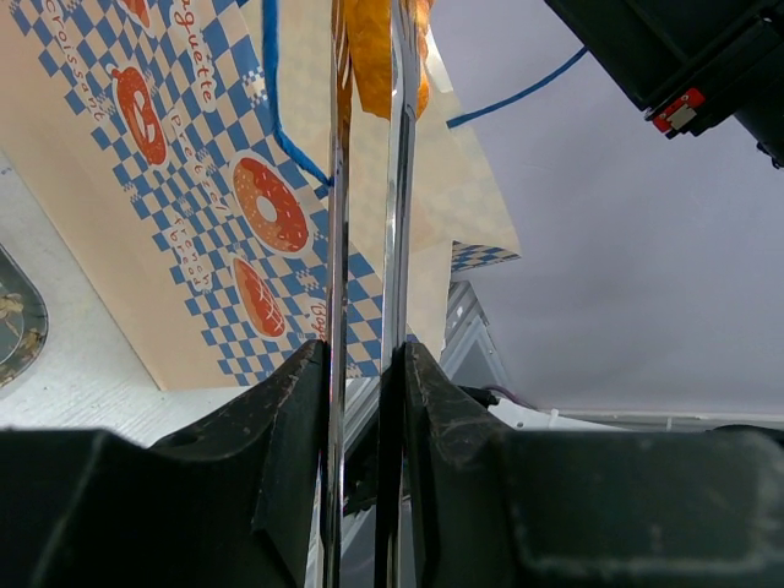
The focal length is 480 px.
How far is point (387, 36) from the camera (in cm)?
11.9
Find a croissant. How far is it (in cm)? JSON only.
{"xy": [369, 74], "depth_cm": 12.4}
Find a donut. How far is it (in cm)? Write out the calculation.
Pixel: (273, 213)
Opposite edges: (242, 156), (296, 255)
Apparent size = sqrt((296 - 242)^2 + (255 - 156)^2) = 113 px
True size ≈ 5.6 cm
Depth = focal length * true size / apparent size = 480 * 5.6 / 113 = 23.8 cm
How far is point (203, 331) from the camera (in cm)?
34.8
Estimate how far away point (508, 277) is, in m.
0.736
